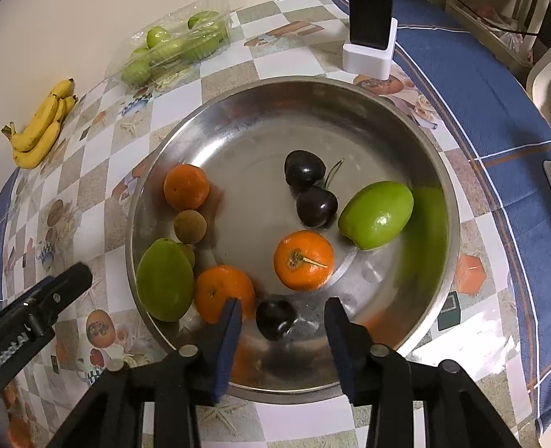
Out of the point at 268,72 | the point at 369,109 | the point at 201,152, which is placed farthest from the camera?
the point at 268,72

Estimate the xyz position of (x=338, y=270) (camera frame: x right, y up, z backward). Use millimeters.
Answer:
(42, -32, -162)

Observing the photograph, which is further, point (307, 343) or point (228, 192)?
point (228, 192)

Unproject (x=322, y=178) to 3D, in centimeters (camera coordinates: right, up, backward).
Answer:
(3.3, 3.2, -17.1)

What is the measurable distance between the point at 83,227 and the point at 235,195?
20.0 centimetres

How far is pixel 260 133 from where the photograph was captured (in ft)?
0.675

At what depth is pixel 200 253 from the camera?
0.186 m

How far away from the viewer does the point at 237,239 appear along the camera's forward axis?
183 millimetres

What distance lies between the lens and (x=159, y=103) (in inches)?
10.16

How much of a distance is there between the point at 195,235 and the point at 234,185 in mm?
52

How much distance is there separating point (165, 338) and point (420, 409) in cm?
18.9

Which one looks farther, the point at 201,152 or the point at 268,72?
the point at 268,72

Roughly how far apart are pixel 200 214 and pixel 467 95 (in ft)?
0.974

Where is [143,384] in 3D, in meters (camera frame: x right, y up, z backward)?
(-0.044, -0.052, -0.061)

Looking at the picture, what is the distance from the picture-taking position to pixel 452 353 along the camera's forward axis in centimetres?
12.5

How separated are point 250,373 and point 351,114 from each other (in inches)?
7.93

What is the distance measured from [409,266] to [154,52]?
35.7cm

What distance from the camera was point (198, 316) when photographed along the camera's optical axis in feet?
0.533

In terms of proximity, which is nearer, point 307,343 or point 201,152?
point 307,343

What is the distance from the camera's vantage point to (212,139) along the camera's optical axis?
0.674 feet

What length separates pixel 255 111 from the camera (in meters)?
0.200

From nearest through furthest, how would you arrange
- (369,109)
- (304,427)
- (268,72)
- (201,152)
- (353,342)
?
(353,342) < (304,427) < (369,109) < (201,152) < (268,72)

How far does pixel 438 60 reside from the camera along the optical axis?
20.2cm
